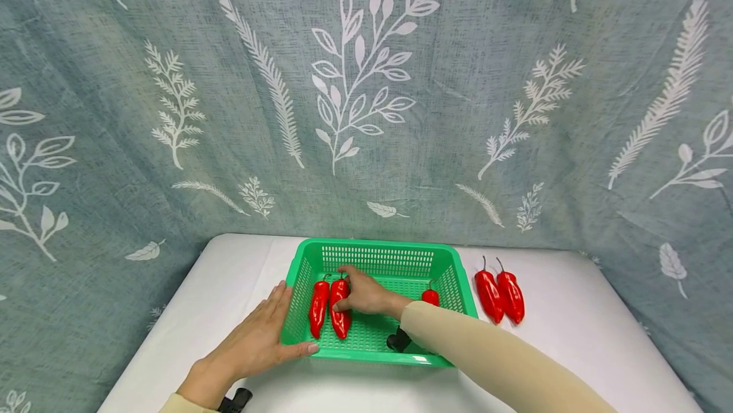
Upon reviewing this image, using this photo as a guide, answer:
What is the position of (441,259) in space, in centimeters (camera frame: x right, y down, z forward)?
(18.3, 13.0, 62.4)

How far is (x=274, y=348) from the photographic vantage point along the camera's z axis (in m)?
0.423

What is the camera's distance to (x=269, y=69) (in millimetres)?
427

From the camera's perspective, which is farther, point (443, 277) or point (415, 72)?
point (443, 277)

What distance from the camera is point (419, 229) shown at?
69.6 centimetres

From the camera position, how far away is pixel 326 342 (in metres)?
0.551

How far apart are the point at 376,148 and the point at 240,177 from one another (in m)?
0.308

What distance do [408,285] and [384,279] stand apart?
5.8 cm

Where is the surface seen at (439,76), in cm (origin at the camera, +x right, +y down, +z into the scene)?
(12.2, -21.3, 42.1)

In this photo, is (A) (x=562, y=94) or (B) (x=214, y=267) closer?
(A) (x=562, y=94)

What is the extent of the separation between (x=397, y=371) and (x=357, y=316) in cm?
13.7

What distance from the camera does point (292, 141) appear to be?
0.536 metres

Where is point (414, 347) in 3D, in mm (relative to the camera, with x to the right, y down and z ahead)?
(94, 265, 475)

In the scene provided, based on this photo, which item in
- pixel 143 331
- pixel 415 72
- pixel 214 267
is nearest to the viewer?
pixel 415 72

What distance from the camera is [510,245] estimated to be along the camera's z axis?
2.421 ft

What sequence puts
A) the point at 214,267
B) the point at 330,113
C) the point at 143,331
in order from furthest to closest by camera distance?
the point at 214,267 > the point at 143,331 > the point at 330,113

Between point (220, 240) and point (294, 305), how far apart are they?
0.366 m

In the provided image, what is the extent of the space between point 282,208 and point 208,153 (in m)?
0.212

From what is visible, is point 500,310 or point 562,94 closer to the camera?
point 562,94

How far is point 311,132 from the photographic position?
0.501 metres

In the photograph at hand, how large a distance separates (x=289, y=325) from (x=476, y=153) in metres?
0.478

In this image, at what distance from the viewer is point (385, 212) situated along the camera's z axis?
25.56 inches

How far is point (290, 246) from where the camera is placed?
76.4 centimetres
